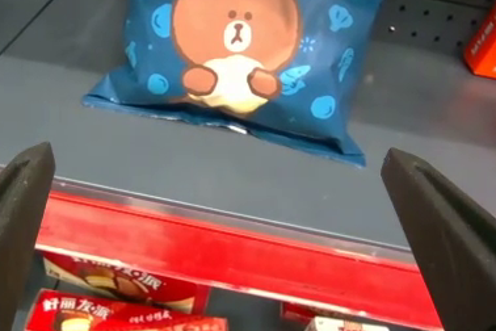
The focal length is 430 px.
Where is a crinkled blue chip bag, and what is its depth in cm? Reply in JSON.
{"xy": [255, 5], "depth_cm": 26.8}
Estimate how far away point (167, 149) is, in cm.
29.9
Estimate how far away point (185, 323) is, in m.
0.520
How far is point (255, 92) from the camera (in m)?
0.289
